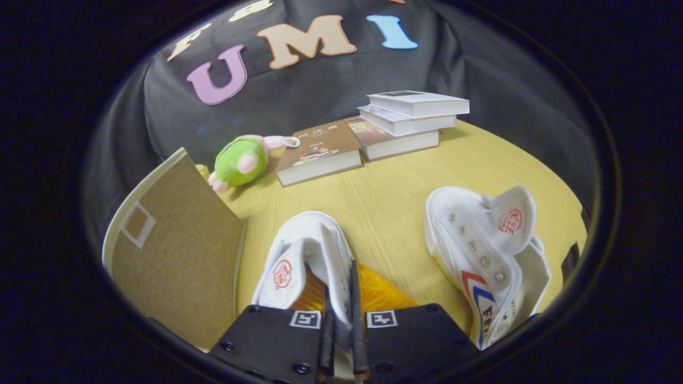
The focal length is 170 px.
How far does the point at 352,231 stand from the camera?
0.719ft

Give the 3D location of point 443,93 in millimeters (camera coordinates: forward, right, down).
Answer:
(586, 470, -580)

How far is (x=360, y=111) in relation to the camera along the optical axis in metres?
0.483

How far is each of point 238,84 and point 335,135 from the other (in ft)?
1.852

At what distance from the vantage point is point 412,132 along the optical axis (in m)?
0.311

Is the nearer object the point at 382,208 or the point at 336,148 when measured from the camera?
the point at 382,208

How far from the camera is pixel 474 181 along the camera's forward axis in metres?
0.235

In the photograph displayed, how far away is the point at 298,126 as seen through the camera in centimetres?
67.4

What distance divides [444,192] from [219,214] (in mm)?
288

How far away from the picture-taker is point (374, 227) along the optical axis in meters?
0.216

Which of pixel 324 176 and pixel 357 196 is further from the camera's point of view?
pixel 324 176

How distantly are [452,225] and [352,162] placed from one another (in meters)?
0.233

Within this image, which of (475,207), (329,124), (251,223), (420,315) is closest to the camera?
(420,315)

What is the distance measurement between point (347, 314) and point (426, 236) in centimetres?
12.4

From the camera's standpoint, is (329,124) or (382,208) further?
(329,124)

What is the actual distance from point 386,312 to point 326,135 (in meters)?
0.425

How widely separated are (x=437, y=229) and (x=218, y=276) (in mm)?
250

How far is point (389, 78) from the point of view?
1.813 feet

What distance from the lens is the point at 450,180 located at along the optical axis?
0.250 meters

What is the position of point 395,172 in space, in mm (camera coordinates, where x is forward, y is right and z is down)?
(293, 87, -52)

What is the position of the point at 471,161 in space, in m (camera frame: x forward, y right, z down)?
(0.273, 0.251, -0.085)

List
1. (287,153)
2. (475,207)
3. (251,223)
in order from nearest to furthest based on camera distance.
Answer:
1. (475,207)
2. (251,223)
3. (287,153)

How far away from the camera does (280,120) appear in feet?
2.089
